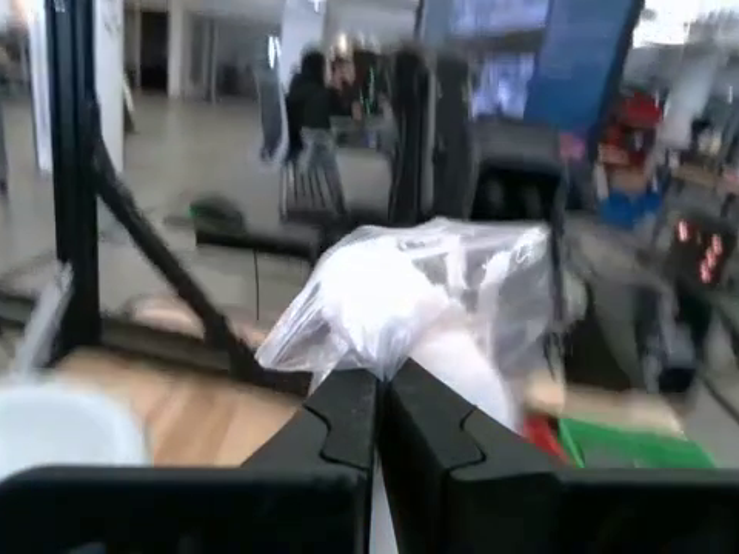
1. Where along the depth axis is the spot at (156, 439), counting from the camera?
I'd say 18.6 inches.
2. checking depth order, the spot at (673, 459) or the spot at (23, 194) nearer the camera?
The spot at (673, 459).
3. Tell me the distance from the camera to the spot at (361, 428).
The camera is 2.7 inches from the spot at (361, 428).
